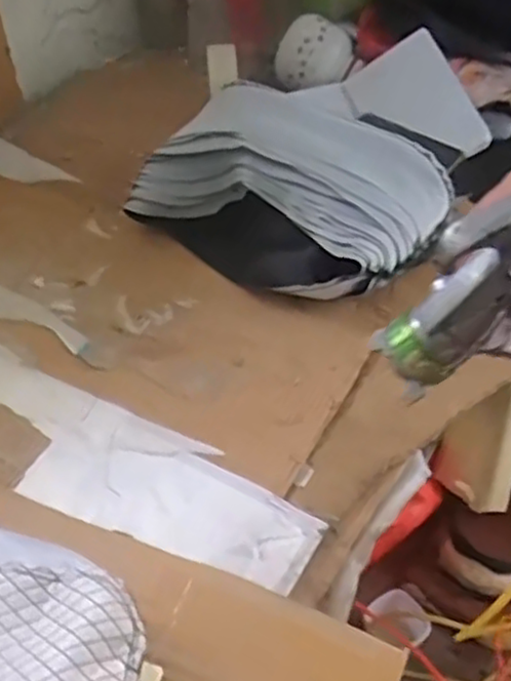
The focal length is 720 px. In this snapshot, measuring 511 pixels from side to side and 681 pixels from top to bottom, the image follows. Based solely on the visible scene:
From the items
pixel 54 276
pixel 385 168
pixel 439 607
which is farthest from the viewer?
pixel 439 607

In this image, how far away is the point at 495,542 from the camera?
126.1 cm

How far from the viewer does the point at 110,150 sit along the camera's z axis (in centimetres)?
107.8

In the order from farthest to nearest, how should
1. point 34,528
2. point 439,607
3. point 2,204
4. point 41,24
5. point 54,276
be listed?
point 439,607
point 41,24
point 2,204
point 54,276
point 34,528

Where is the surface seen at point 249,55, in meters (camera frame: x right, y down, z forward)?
(-0.009, -0.471, 1.216)

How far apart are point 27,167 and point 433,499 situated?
34.59 inches

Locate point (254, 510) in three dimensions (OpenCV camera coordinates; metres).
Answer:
(0.000, 0.157, 0.659)

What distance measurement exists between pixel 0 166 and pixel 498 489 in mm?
979

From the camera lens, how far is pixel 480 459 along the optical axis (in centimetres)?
129.1

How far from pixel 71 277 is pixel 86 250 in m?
0.05

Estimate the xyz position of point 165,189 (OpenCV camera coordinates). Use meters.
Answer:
(-0.108, -0.182, 0.877)

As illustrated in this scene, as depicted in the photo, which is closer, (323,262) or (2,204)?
(323,262)

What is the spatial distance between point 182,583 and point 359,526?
175 millimetres

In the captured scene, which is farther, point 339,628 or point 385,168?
point 385,168

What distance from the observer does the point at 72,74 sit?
1.19 metres

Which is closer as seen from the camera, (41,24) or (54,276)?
(54,276)

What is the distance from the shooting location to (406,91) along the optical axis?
994 mm

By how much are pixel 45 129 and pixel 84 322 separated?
1.476ft

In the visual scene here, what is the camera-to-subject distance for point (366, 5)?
3.761 feet

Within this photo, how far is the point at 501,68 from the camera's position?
39.71 inches

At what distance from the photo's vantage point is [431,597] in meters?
1.27

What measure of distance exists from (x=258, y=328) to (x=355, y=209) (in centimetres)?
16.4

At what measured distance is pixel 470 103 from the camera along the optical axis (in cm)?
97.4
